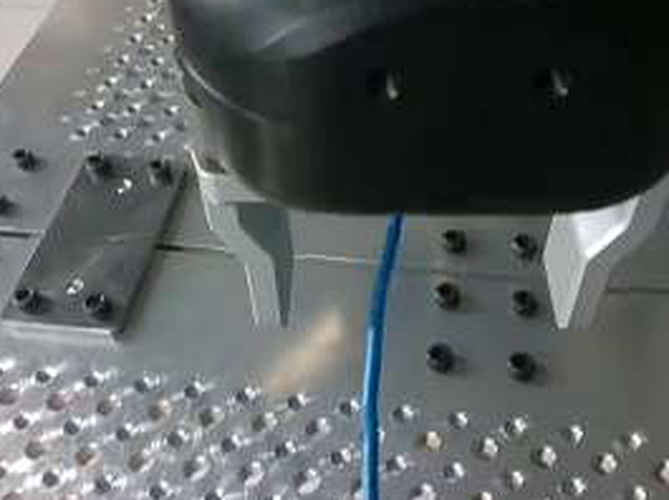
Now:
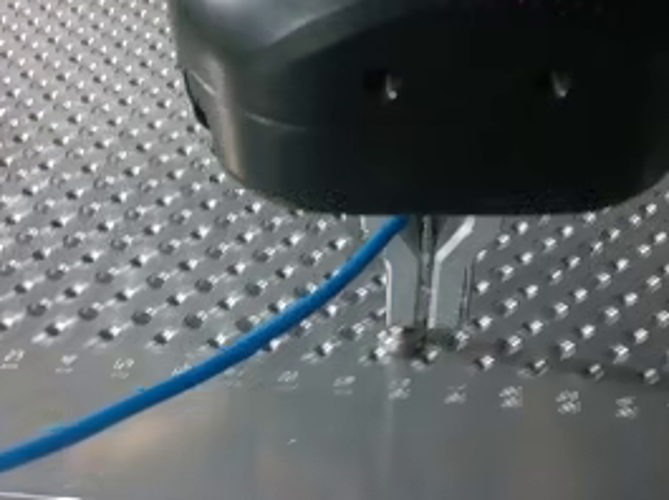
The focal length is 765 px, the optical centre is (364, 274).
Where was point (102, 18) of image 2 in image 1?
out of view
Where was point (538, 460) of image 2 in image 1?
out of view
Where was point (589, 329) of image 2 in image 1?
out of view
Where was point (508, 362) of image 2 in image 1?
out of view
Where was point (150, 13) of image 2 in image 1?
out of view
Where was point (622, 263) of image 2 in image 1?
out of view
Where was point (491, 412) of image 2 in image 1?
out of view
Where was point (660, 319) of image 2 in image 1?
out of view
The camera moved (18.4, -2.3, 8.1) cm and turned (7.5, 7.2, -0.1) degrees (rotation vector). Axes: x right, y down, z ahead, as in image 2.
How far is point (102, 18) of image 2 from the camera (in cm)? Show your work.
In image 1: out of view, so can't triangulate
Depth by eye ~ 47.0 cm
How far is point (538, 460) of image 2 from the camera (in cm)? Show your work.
In image 1: out of view, so can't triangulate
Depth by eye ~ 25.4 cm
